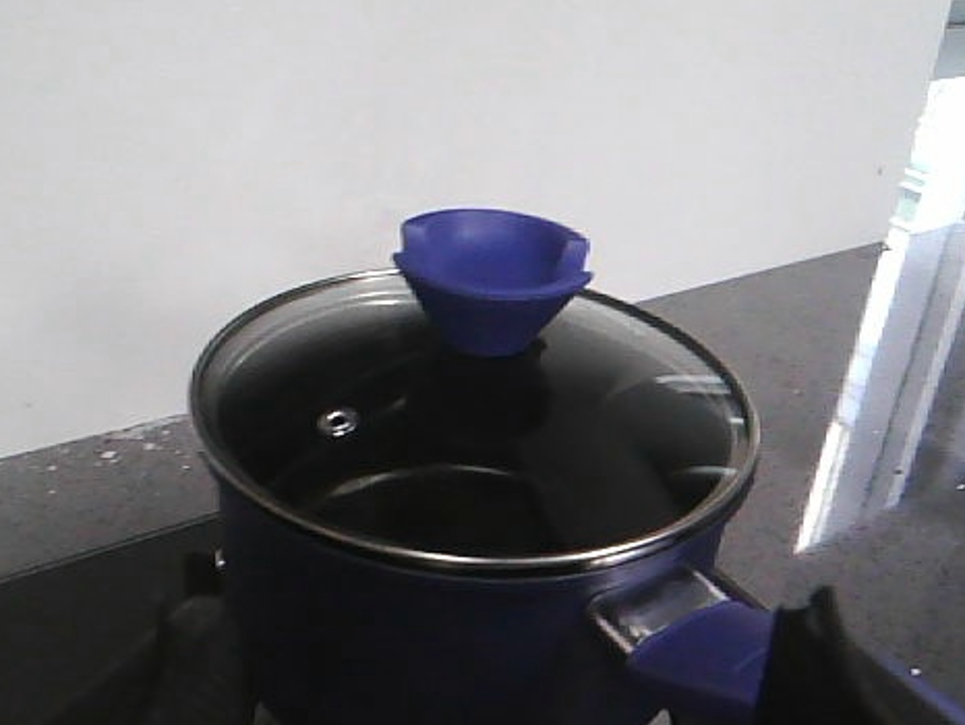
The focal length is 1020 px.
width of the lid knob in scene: 4.8 cm
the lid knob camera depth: 29.7 cm
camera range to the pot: 25.9 cm
